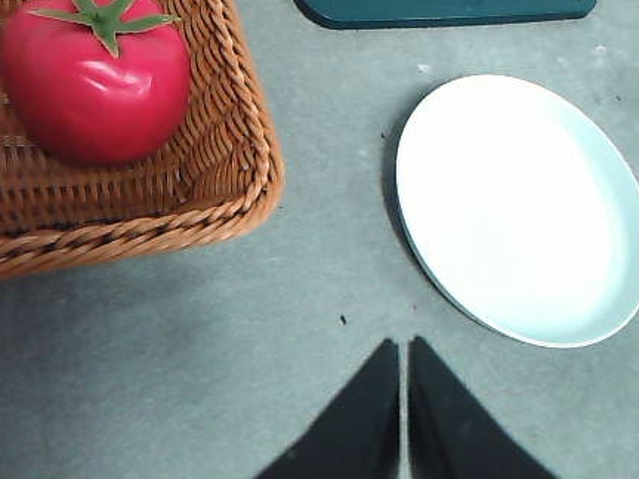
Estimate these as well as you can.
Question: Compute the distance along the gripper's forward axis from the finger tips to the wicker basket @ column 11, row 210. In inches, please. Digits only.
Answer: 7.0

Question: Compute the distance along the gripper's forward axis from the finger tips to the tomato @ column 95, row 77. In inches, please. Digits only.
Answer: 6.5

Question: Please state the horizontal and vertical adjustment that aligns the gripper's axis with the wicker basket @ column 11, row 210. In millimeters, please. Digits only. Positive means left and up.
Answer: [178, -42]

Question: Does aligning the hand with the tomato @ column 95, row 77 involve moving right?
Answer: no

